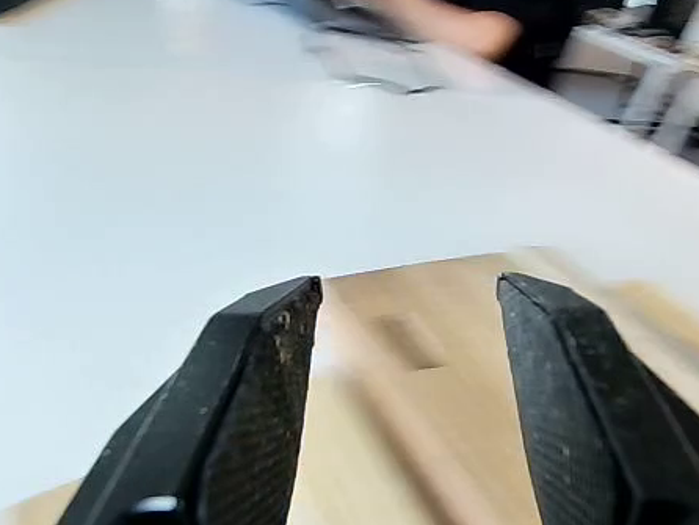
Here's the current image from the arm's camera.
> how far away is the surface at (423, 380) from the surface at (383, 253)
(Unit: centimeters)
Approximately 12.6 centimeters.
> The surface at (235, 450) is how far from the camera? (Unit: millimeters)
Approximately 61 millimeters.
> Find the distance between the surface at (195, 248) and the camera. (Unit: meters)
Approximately 0.275 meters.
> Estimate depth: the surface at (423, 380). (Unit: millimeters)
Approximately 197 millimeters.
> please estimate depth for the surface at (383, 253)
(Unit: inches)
Approximately 12.2 inches.
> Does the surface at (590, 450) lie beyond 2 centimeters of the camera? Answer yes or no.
Yes.
